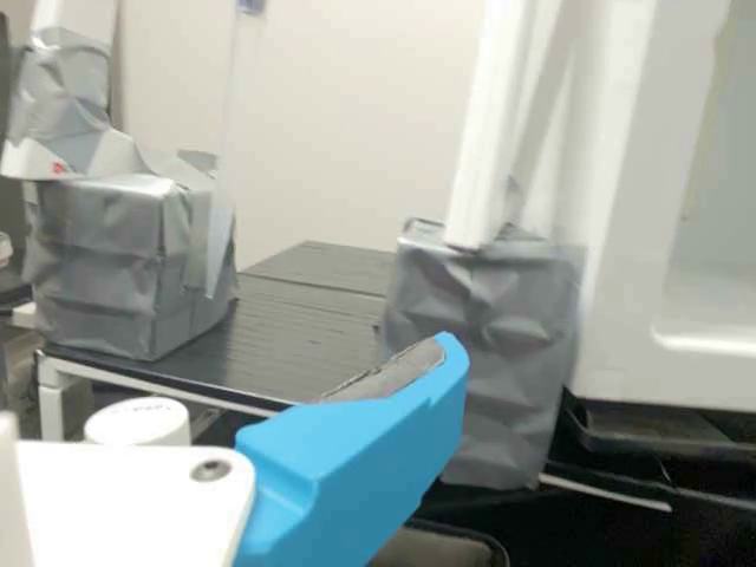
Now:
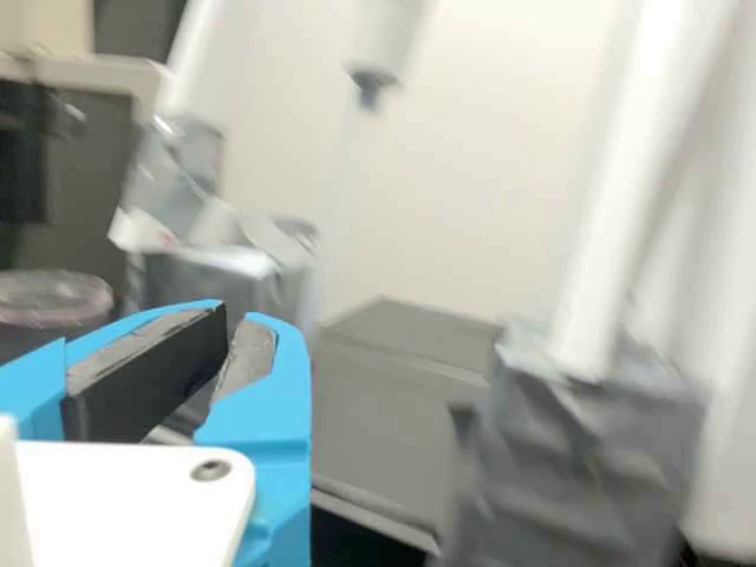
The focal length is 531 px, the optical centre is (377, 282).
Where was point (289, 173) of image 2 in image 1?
[197, 121]
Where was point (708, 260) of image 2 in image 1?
[579, 143]
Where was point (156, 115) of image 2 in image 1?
[32, 35]
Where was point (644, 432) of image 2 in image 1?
[526, 293]
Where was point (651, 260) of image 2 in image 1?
[537, 158]
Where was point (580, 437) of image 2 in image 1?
[472, 304]
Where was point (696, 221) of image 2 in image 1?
[570, 111]
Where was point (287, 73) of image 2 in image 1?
[183, 14]
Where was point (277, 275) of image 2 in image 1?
[183, 199]
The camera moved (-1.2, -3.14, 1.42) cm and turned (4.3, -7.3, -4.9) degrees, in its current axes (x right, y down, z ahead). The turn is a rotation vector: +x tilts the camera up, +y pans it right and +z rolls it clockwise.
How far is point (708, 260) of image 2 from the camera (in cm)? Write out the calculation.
Match in image 1: (579, 143)
Lens distortion: small
Without the rotation = (579, 143) rotated by (-4.3, 7.3, 4.9) degrees = (667, 199)
Disparity in y = 199 - 260 = -61 px
Pixels from centre = 199 - 282 = -83 px
Depth = (focal length · move down - pixels from centre · move ahead) / disparity = (531 · (-3.14) - (-83) · 1.42) / (-61) = (-1667.34 - (-117.86)) / (-61) = -1549.48 / (-61) = 25.4 cm
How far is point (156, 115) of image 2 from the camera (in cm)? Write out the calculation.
Match in image 1: (32, 35)
Lens distortion: small
Without the rotation = (32, 35) rotated by (-4.3, 7.3, 4.9) degrees = (148, 73)
Disparity in y = 73 - 115 = -42 px
Pixels from centre = 73 - 282 = -209 px
Depth = (focal length · move down - pixels from centre · move ahead) / disparity = (531 · (-3.14) - (-209) · 1.42) / (-42) = (-1667.34 - (-296.78)) / (-42) = -1370.56 / (-42) = 32.6 cm
